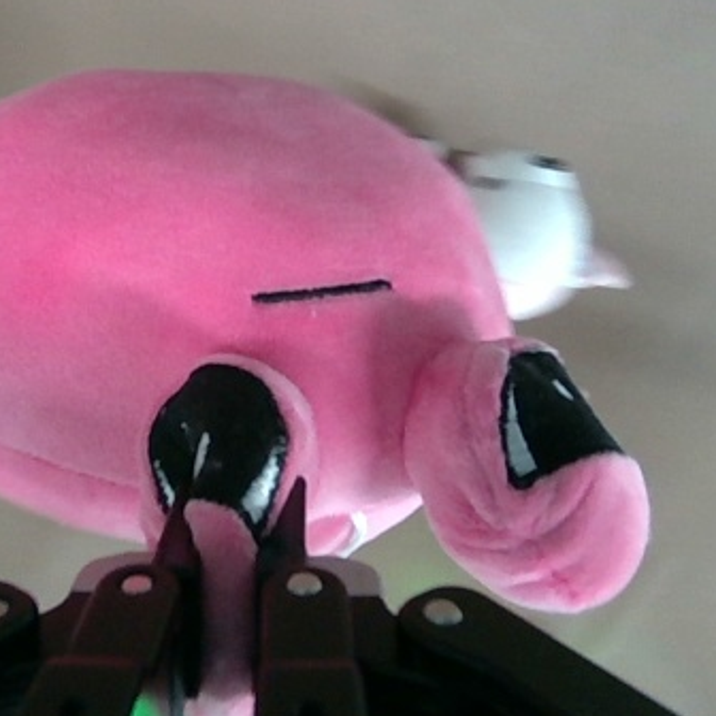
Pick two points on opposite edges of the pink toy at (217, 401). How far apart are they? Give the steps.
True size ≈ 11.5 cm
Edge pixels: (40, 512), (479, 238)
Size in pixels = √((479 − 40)² + (512 − 238)²) = 517 px
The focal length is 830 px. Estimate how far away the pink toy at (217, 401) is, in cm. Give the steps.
Distance = focal length × true size / size in pixels = 830 × 11.5 / 517 = 18.5 cm
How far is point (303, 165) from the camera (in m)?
0.185
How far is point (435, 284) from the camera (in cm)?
18.1
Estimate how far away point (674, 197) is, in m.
0.736
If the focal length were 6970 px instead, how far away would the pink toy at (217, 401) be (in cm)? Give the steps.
Distance = focal length × true size / size in pixels = 6970 × 11.5 / 517 = 155.0 cm
